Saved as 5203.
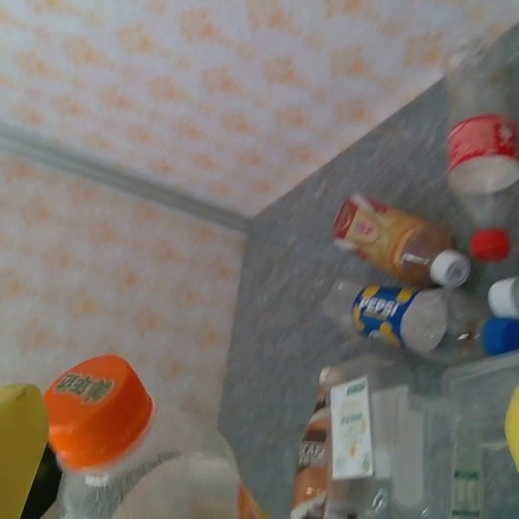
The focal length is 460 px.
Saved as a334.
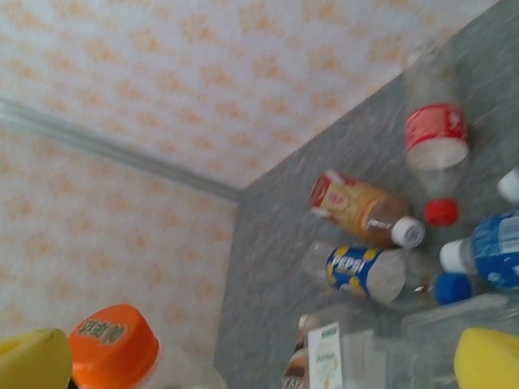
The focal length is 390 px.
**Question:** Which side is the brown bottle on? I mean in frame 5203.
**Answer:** right

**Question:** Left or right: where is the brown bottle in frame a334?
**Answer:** right

